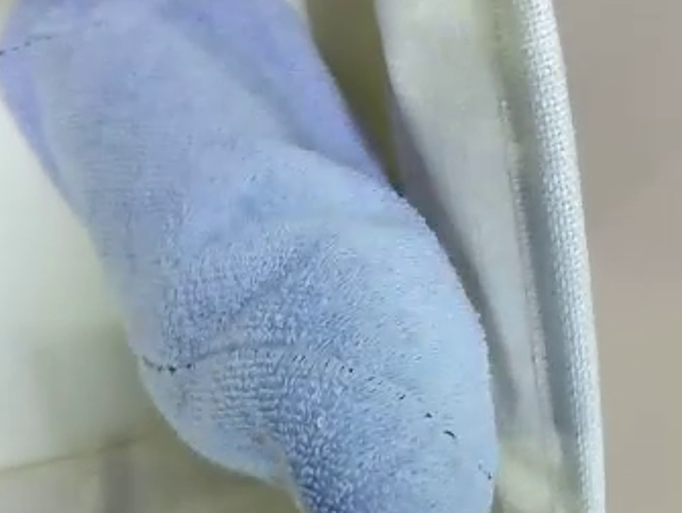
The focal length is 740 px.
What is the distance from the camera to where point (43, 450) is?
26.9cm

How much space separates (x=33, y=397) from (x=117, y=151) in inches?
5.44

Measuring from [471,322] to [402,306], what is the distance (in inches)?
0.63

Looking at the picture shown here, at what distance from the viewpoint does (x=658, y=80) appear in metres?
0.291

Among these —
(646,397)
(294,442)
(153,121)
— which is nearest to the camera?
(294,442)

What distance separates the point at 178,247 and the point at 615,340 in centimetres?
24.1

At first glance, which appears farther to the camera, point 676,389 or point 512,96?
point 676,389

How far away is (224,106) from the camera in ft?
0.556

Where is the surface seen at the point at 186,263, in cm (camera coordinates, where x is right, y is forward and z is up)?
(-3.1, 14.5, -0.1)

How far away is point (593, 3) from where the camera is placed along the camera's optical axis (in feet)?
0.901

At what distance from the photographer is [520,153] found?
0.148 meters

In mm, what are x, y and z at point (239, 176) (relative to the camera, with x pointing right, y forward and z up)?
(-21, 152, 17)

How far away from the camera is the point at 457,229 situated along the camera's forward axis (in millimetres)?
177

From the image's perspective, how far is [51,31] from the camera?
19.8 centimetres

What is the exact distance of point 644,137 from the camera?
29.7cm

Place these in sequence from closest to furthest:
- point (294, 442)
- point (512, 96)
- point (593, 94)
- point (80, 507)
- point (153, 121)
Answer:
point (294, 442)
point (512, 96)
point (153, 121)
point (80, 507)
point (593, 94)

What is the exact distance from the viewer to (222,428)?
0.133 metres

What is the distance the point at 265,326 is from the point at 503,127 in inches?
2.53

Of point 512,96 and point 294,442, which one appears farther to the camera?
point 512,96

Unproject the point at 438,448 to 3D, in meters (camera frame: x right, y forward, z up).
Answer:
(0.016, 0.118, -0.032)

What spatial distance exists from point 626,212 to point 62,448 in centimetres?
25.5
